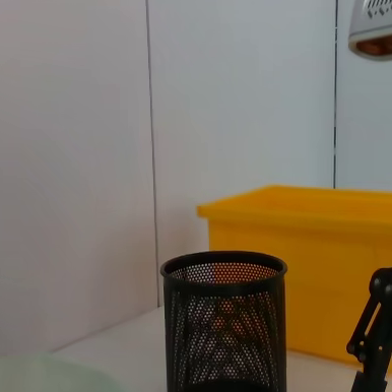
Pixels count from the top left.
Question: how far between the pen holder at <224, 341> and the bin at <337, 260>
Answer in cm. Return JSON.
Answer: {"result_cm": 13.8}

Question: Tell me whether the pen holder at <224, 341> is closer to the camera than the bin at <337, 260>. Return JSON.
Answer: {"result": true}

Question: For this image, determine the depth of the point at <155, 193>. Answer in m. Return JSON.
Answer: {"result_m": 0.622}

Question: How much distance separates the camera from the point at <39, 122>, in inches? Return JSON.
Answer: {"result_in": 19.9}

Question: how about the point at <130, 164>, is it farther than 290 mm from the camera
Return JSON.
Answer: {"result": true}

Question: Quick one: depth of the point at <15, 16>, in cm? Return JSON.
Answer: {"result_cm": 48.1}

